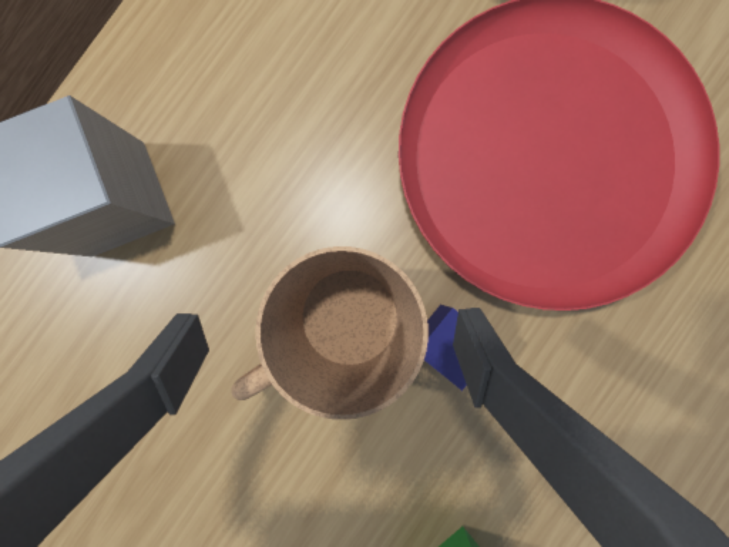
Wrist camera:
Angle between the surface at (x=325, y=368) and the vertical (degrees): 6
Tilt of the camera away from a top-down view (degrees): 2
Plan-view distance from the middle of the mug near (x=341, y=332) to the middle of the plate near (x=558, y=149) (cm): 16
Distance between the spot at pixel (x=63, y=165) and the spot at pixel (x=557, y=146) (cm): 28
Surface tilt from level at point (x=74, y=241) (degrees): 90
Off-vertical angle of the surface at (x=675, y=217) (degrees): 55
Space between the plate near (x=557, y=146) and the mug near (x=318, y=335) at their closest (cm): 3
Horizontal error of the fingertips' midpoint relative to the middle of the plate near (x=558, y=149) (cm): 16
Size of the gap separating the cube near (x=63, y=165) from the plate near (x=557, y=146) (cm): 15
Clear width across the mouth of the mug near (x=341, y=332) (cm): 7
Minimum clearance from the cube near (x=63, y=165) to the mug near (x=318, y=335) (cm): 9
